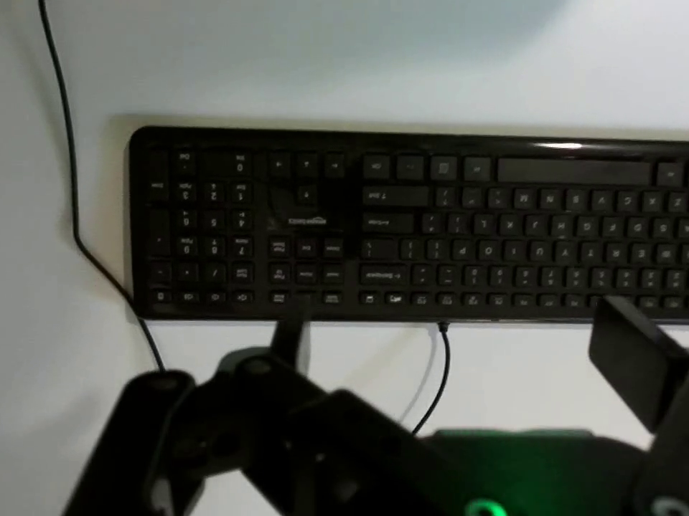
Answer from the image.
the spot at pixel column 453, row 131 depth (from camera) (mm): 382
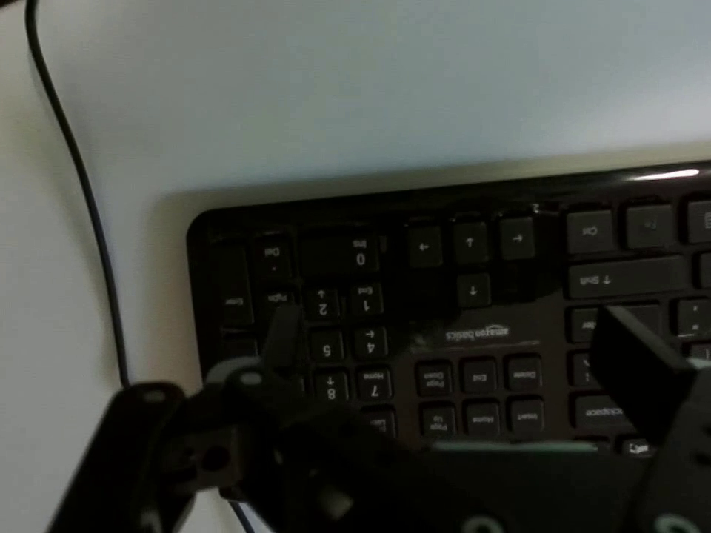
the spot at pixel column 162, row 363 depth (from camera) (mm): 264
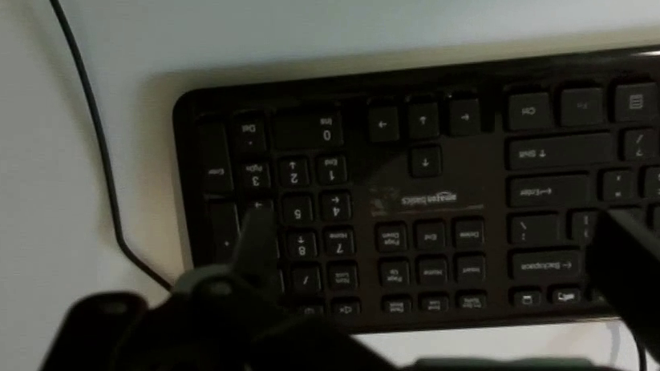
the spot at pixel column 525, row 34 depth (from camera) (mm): 279
